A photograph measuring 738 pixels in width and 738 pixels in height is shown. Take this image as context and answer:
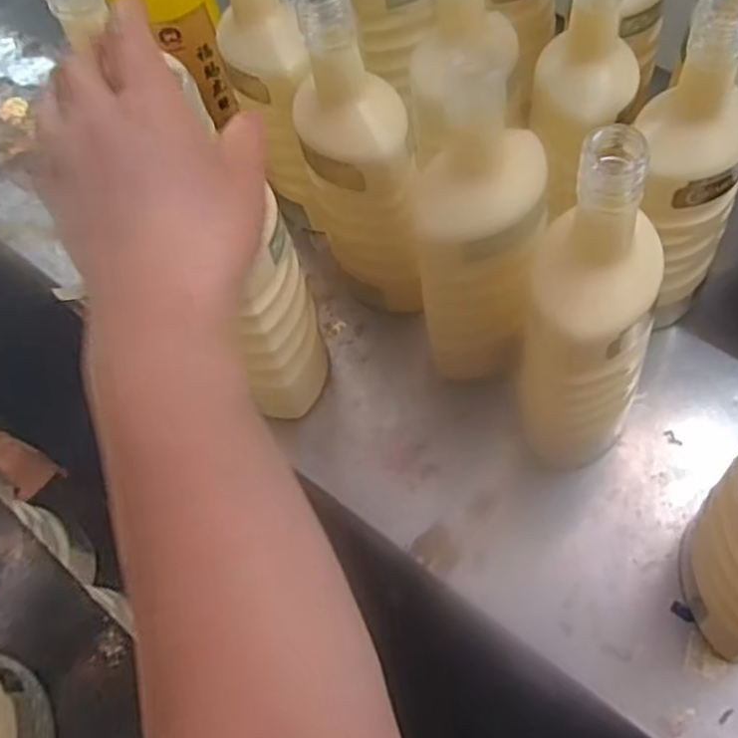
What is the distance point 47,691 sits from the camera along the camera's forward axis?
1.569 ft

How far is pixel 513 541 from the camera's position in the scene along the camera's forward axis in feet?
1.543

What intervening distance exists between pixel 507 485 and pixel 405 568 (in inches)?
3.36

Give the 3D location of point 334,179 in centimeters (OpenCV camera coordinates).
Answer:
(-1.7, -12.3, 44.4)

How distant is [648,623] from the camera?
420mm

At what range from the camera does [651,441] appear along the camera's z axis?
478mm

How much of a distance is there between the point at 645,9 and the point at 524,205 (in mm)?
210

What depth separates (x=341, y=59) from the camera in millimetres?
396

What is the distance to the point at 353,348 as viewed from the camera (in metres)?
0.563

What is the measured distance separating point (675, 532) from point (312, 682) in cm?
25.5

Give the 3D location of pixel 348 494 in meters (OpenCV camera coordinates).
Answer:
(-0.006, 0.080, 0.503)

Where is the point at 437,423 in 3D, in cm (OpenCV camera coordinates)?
(5.7, 3.6, 52.5)

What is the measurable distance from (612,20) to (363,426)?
1.063 ft

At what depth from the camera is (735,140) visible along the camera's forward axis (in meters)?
0.382

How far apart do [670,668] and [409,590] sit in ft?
0.526

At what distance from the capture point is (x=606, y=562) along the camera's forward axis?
0.442 meters

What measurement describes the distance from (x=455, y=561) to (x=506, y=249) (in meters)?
0.207

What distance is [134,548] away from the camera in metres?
0.299
